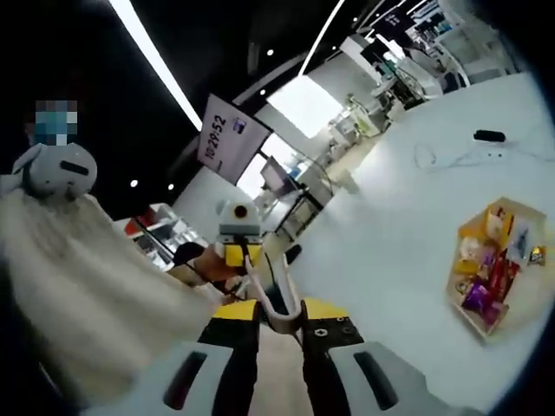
How long would a straight line from point (429, 210) to point (424, 297) be?
a: 24.8 cm b: 11.6 cm c: 52.8 cm
a

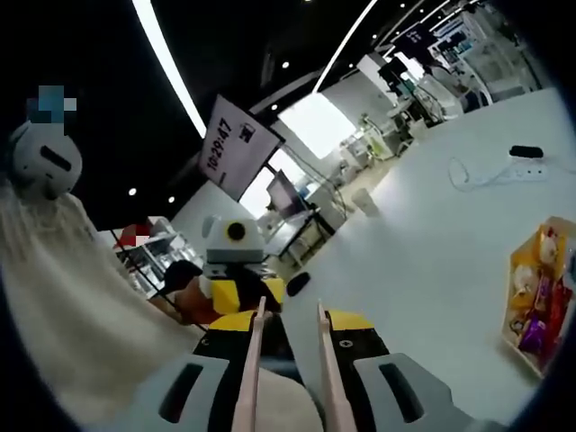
How long would a straight line from point (290, 313) to point (285, 199) be?
a: 60.8 cm b: 89.3 cm c: 41.4 cm
a

